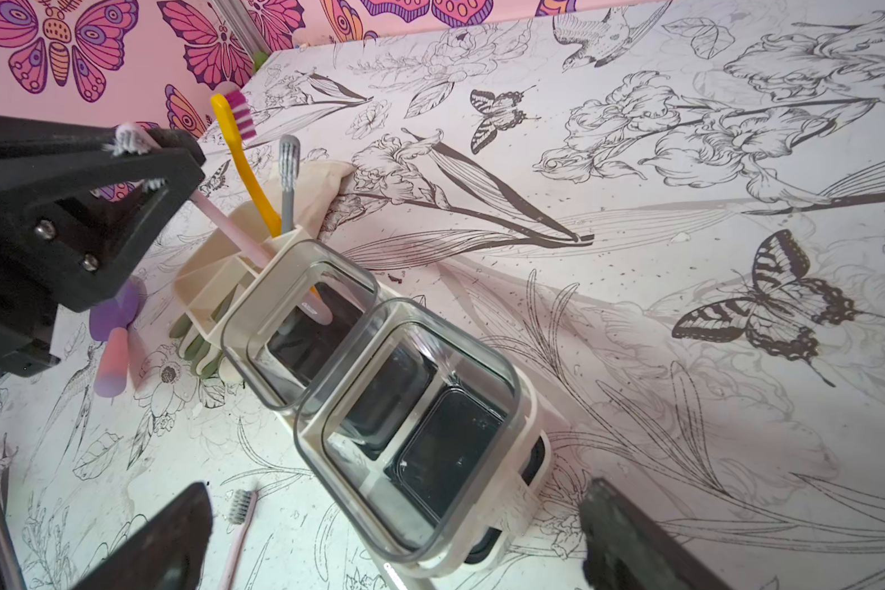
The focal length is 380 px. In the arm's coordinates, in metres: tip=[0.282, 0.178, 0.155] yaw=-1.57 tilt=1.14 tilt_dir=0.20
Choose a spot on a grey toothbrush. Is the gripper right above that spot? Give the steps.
Grey toothbrush: at (290, 145)
Going straight down, the gripper lands at: (452, 528)
Gap right in the image ≈ -0.053 m
Gap up in the image ≈ 0.152 m
Image right, in the arm's axes = (cos(yaw), sin(yaw)) = (cos(-1.57), sin(-1.57)) = (0.001, -1.000)
Image up, in the arm's axes = (-sin(yaw), cos(yaw)) = (1.000, 0.001)
Move = gap right × image right + gap up × image up = -0.053 × (0.001, -1.000) + 0.152 × (1.000, 0.001) = (0.152, 0.053) m
Goal = tip + move = (0.282, 0.178) + (0.152, 0.053) = (0.434, 0.231) m
Length of the move = √(0.152² + 0.053²) = 0.161 m
Lined up (within 0.02 m)? 0.161 ≥ 0.02, so no
